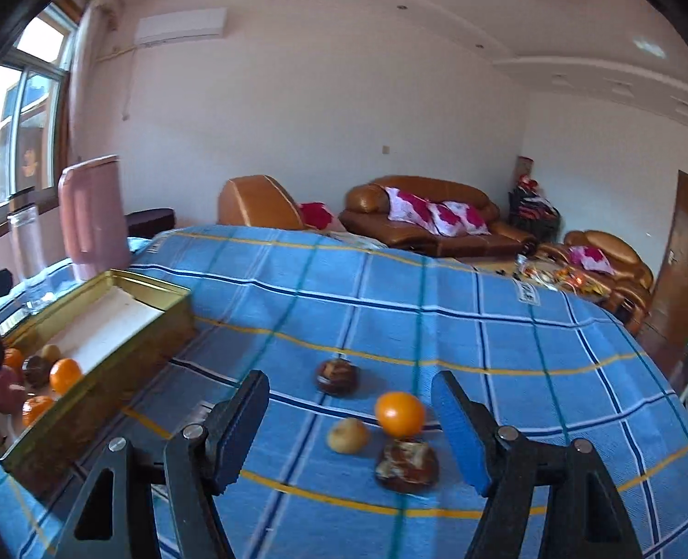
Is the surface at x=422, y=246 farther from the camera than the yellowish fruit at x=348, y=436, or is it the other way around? The surface at x=422, y=246 is the farther one.
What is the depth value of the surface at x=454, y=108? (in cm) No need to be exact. It's roughly 280 cm from the lens.
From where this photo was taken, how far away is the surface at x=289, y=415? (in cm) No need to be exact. Roughly 21 cm from the viewpoint.
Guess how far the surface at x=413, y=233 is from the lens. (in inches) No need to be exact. The surface at x=413, y=233 sits about 85 in away.
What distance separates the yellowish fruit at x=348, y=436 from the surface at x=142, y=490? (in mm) Roughly 147 mm in a straight line.
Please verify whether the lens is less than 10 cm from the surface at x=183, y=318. No.
